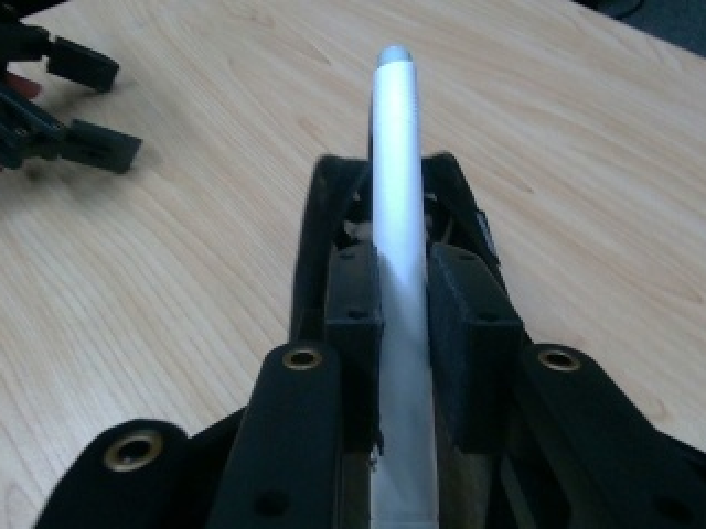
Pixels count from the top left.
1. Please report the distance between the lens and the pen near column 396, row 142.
4.8in
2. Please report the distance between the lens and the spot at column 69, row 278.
10.0in
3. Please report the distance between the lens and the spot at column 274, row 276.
9.8in
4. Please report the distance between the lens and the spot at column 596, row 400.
2.5in
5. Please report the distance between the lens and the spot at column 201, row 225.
10.6in
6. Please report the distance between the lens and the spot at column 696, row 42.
55.8in
